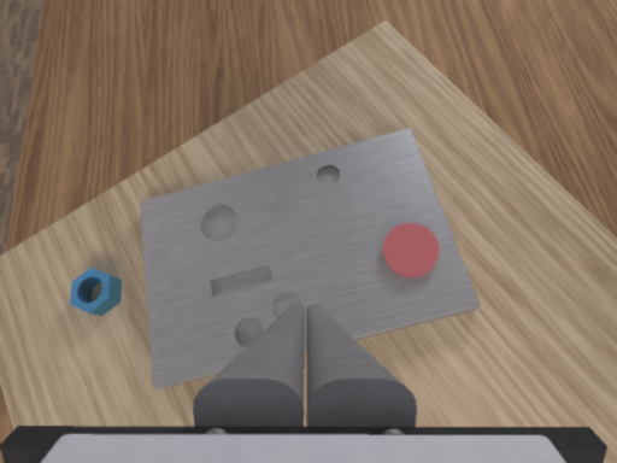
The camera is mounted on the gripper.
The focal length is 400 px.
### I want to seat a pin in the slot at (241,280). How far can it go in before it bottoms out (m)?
0.005 meters

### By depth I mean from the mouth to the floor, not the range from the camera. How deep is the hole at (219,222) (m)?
0.005 meters

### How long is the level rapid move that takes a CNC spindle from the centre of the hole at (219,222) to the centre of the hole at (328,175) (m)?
0.076 meters

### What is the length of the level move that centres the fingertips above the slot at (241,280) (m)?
0.063 meters

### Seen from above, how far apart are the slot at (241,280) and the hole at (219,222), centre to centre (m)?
0.042 meters

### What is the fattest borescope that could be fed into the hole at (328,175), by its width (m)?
0.015 meters

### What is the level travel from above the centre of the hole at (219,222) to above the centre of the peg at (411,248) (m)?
0.119 meters

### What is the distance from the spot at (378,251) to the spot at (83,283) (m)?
0.187 meters

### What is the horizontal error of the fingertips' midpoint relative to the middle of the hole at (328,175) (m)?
0.104 meters

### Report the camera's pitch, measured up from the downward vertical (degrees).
22°

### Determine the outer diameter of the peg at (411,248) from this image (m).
0.031 meters

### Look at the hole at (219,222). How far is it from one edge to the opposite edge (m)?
0.025 meters

